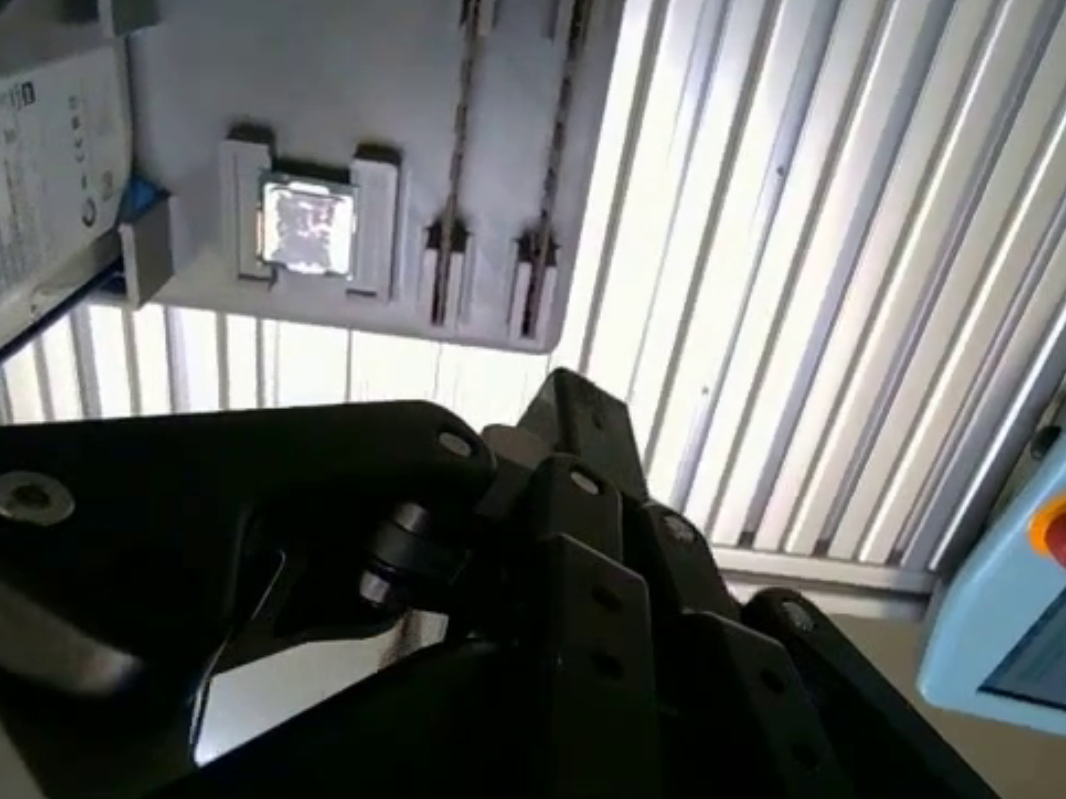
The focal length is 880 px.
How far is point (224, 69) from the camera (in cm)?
31.1
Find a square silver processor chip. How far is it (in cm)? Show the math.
Pixel: (307, 217)
Endpoints: (304, 274), (310, 180)
Apparent span = sqrt((310 - 304)**2 + (274 - 180)**2) = 94 px
Real span ~ 3.6 cm
Distance from the camera = focal length * real span / apparent span = 880 * 3.6 / 94 = 33.7 cm
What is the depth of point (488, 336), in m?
0.366
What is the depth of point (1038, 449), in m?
0.395
